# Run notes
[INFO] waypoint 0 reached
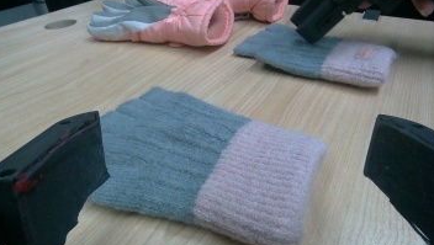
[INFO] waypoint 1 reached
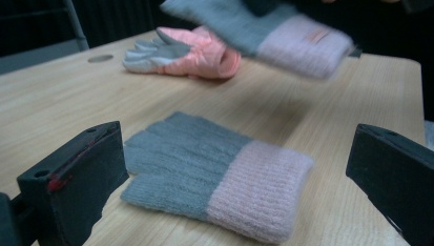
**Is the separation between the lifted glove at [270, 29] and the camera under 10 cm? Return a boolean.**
False

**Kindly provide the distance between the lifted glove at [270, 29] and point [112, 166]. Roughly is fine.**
16 cm.

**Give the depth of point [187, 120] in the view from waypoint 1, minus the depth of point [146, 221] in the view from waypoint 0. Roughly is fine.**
9 cm.

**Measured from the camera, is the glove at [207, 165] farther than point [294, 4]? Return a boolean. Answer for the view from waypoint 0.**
False

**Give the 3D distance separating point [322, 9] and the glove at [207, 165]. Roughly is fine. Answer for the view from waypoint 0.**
19 cm.

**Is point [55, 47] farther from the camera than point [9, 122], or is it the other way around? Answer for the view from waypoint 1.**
Point [55, 47].

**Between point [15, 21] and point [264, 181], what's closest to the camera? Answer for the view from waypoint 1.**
Point [264, 181].

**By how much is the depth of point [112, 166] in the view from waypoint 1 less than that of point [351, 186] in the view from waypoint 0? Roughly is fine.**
8 cm.

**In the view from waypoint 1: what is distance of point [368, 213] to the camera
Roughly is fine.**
15 cm.

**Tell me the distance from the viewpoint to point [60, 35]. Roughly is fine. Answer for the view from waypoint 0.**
38 cm.

